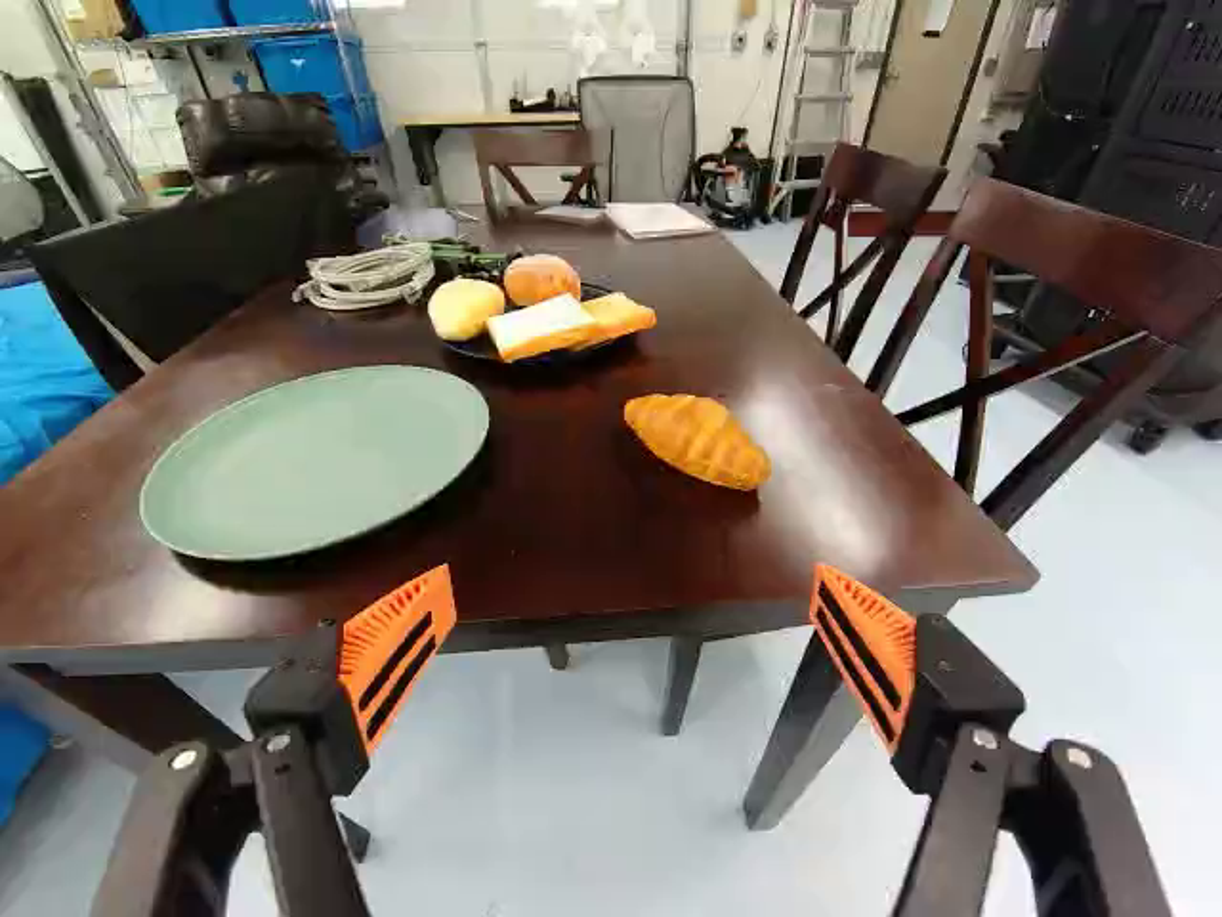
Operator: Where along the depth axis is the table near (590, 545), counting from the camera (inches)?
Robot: Somewhere near 12.3 inches.
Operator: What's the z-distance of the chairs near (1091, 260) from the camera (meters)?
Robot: The depth is 0.489 meters.
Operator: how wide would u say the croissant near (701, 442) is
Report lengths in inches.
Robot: 2.6 inches wide.
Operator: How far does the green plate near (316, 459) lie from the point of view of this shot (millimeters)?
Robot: It's roughly 373 millimeters from the lens.
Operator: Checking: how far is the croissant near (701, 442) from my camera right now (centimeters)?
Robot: It's roughly 35.1 centimeters from the lens.
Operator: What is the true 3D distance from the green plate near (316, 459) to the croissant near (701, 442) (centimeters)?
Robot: Close to 31.4 centimeters.
